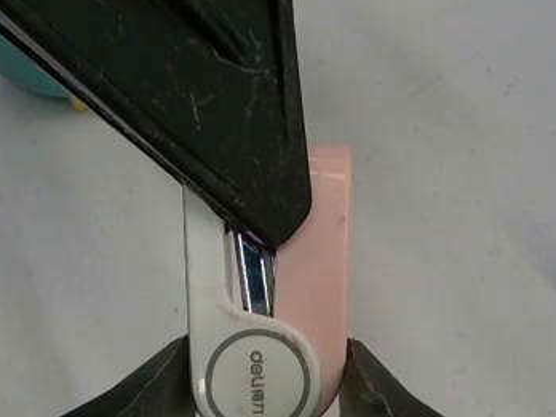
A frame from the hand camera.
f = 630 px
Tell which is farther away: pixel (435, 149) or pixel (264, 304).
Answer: pixel (435, 149)
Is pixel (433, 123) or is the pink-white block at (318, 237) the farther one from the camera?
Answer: pixel (433, 123)
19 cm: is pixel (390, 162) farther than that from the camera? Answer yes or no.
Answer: yes
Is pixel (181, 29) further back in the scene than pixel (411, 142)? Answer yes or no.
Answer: no
